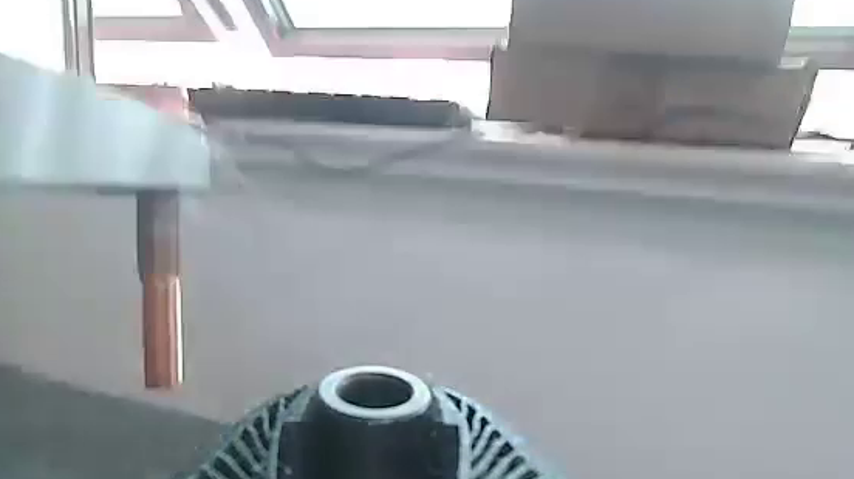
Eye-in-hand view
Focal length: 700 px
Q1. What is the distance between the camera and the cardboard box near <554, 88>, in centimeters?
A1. 34.5 centimeters

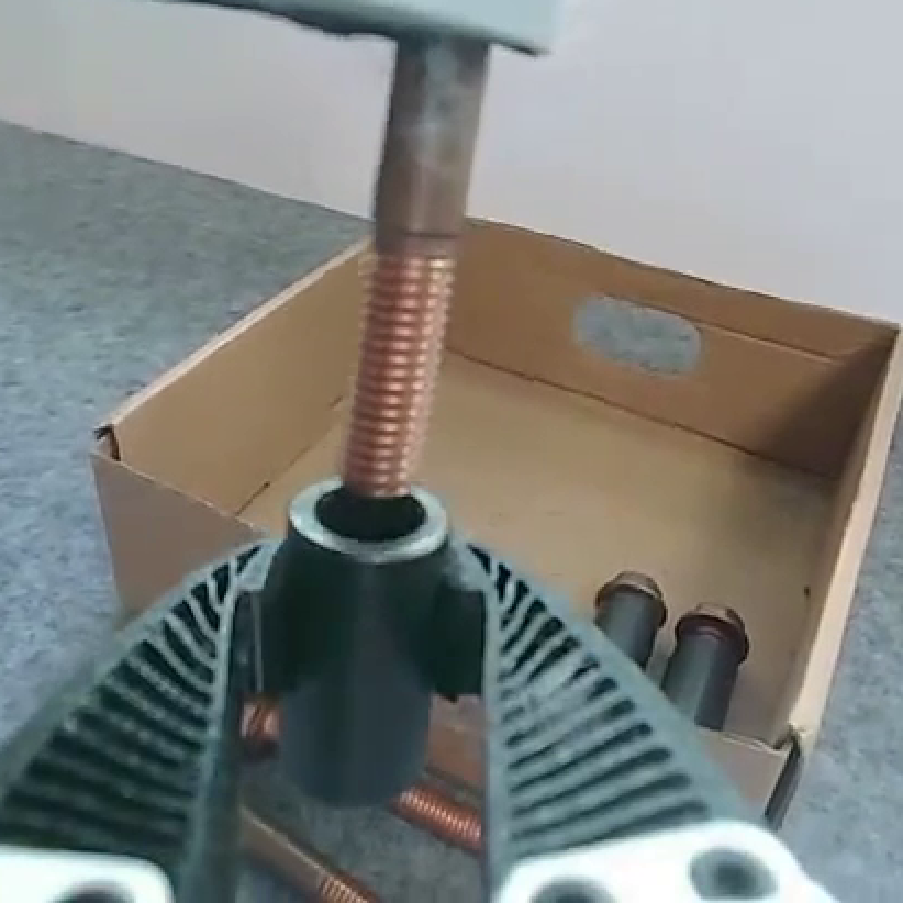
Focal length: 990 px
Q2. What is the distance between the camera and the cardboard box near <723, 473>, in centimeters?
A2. 36.0 centimeters

